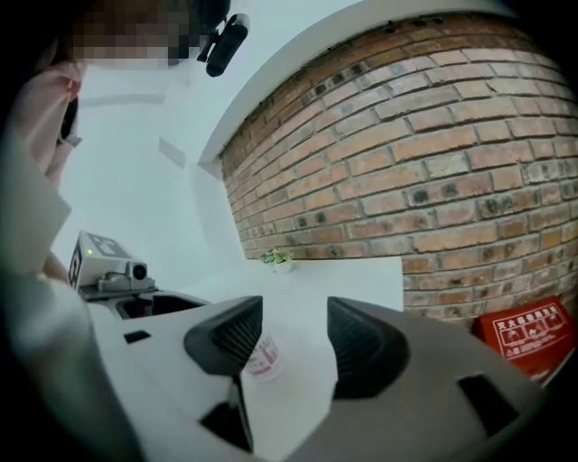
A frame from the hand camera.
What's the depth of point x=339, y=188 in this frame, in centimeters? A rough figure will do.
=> 38
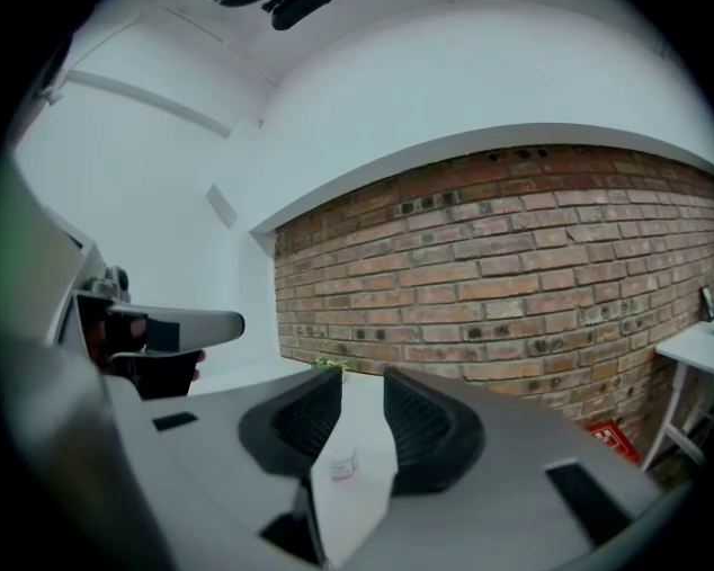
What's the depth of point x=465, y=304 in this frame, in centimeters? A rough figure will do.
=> 43
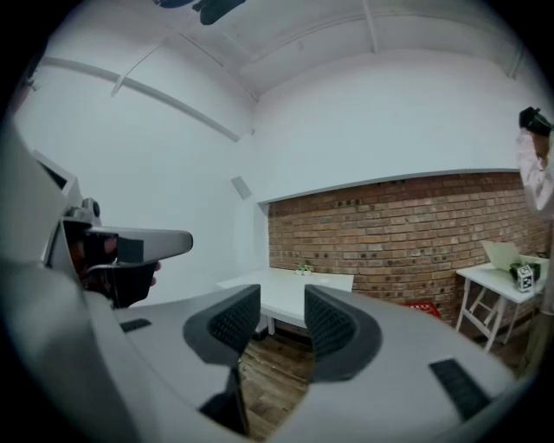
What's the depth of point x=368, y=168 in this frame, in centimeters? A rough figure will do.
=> 76
